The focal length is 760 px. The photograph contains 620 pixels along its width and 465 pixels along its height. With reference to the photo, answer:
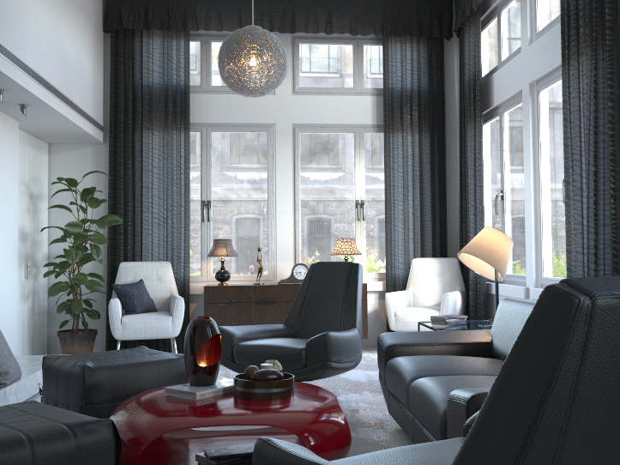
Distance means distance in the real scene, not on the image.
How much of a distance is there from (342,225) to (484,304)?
1583mm

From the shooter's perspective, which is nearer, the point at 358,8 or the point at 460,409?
the point at 460,409

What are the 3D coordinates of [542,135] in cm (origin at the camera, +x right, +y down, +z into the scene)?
(165, -68, 529)

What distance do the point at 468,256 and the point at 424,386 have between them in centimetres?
189

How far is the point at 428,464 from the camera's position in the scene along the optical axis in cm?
178

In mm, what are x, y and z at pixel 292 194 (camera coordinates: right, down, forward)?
(-157, -355, 7079)

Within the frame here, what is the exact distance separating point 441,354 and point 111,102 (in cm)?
426

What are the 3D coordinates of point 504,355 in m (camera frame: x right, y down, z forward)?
(0.95, 0.60, 3.67)

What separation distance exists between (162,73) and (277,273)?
2.08 metres

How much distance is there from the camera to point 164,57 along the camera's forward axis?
272 inches

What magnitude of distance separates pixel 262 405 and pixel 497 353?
4.67 ft

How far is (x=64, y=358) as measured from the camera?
3841mm

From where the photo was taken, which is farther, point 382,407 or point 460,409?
point 382,407

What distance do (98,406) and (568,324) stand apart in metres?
2.79

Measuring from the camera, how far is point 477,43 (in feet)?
20.8

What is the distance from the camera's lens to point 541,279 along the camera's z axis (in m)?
5.29

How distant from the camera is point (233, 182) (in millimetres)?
7067

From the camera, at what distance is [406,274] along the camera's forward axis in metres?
6.96

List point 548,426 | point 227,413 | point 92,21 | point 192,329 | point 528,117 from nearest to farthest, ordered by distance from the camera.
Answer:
point 548,426 → point 227,413 → point 192,329 → point 528,117 → point 92,21

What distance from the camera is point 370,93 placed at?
7.14m

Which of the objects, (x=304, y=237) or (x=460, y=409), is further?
(x=304, y=237)

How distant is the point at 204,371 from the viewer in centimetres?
311

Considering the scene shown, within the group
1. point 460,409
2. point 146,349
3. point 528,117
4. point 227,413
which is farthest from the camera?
point 528,117
